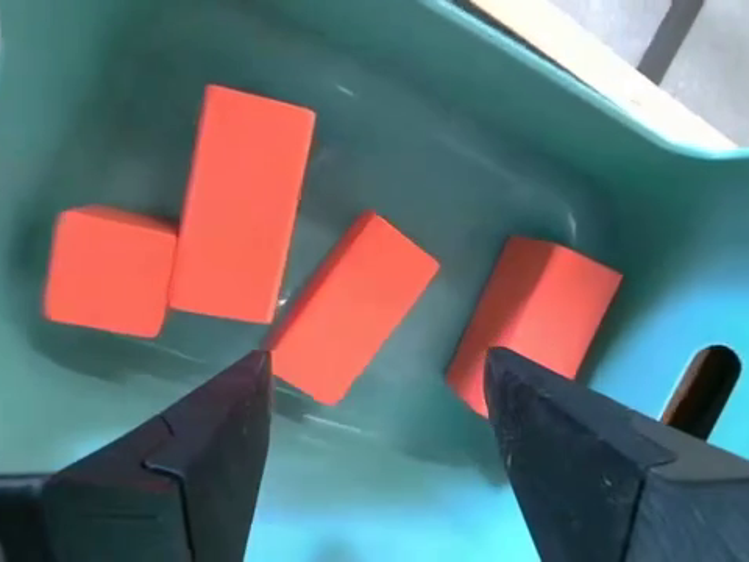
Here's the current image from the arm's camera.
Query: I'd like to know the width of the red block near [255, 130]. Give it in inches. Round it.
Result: About 1 inch
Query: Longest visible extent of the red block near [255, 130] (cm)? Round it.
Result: About 6 centimetres
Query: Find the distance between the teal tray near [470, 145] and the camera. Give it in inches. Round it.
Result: About 7 inches
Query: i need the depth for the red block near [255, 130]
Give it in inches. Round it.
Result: About 5 inches
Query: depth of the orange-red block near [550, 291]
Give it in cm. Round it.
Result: About 17 centimetres
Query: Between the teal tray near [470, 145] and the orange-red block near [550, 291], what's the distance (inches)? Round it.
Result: About 2 inches
